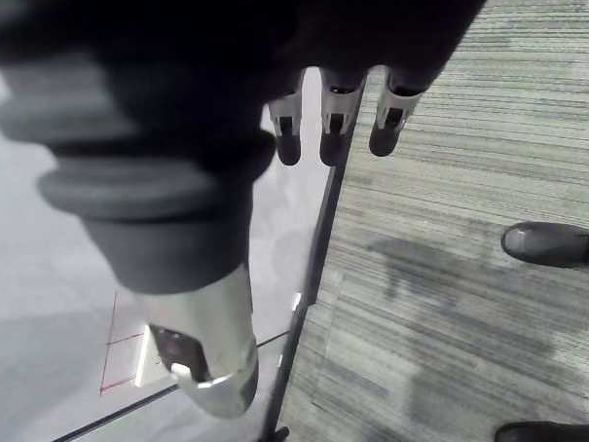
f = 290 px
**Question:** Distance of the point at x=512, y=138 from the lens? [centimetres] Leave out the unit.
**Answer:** 51.6

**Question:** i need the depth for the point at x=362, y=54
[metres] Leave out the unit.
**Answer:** 0.065

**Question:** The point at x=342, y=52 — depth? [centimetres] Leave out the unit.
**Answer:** 6.3

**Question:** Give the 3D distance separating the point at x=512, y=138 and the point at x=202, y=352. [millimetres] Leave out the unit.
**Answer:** 627

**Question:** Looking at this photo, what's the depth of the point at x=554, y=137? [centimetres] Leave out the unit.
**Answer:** 48.7

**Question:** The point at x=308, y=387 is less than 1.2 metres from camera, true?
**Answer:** yes

